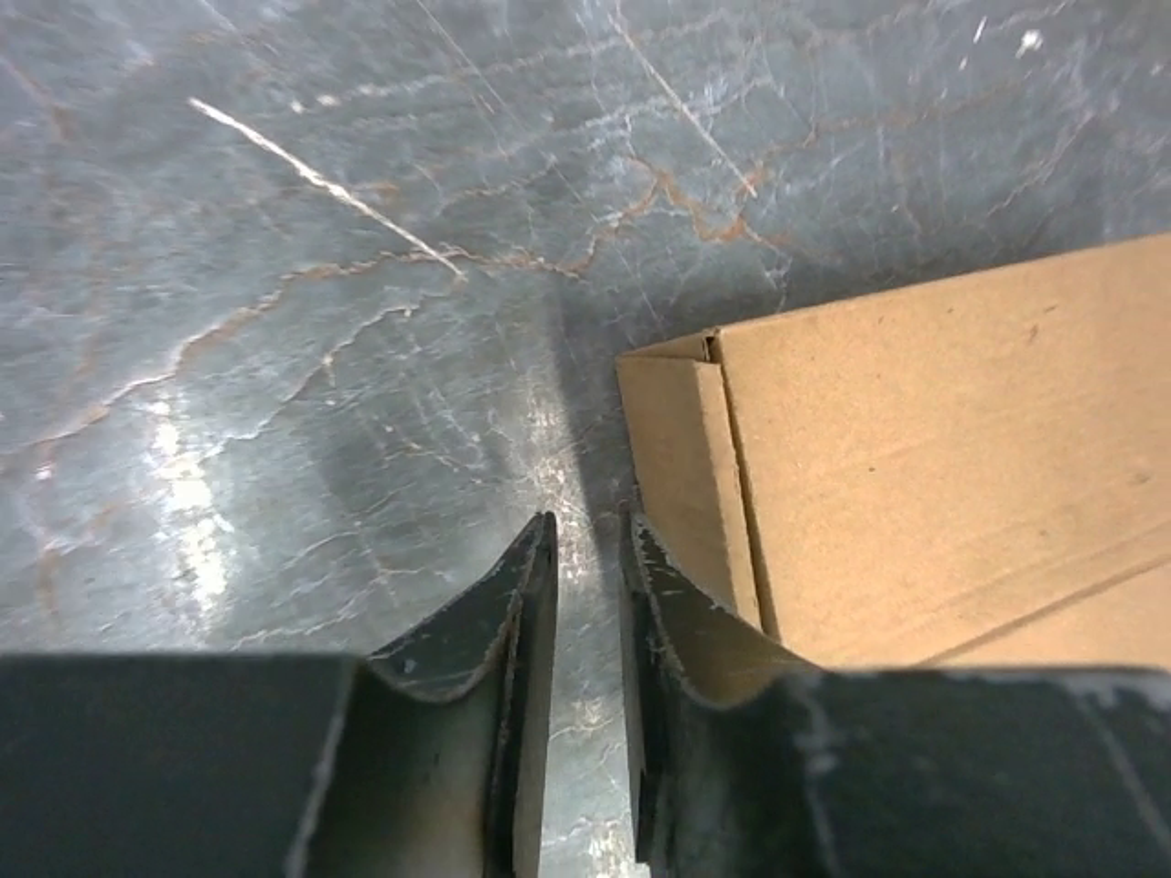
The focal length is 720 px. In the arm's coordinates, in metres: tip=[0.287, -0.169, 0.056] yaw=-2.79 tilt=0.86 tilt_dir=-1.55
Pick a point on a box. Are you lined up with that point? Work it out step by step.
Box: at (917, 474)
Where the gripper would land, going straight down: (525, 501)
Gap right in the image ≈ 0.081 m
Gap up in the image ≈ 0.010 m
Image right, in the arm's axes = (cos(yaw), sin(yaw)) = (cos(-2.79), sin(-2.79)) = (-0.939, -0.344)
Image up, in the arm's axes = (-sin(yaw), cos(yaw)) = (0.344, -0.939)
Move = gap right · image right + gap up · image up = 0.081 · (-0.939, -0.344) + 0.010 · (0.344, -0.939) = (-0.073, -0.037) m
Target = tip + move = (0.287, -0.169) + (-0.073, -0.037) = (0.214, -0.206) m
Distance to move = √((-0.073)² + (-0.037)²) = 0.082 m
Lined up (within 0.02 m)? 0.082 ≥ 0.02, so no
